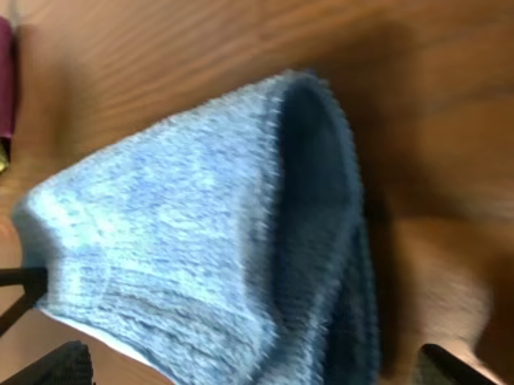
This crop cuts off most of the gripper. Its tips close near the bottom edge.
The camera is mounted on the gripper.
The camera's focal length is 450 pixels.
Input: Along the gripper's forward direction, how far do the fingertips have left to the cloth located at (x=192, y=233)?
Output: ~5.6 cm.
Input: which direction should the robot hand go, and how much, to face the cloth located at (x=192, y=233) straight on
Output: Left by 1.8 cm and up by 0.6 cm.
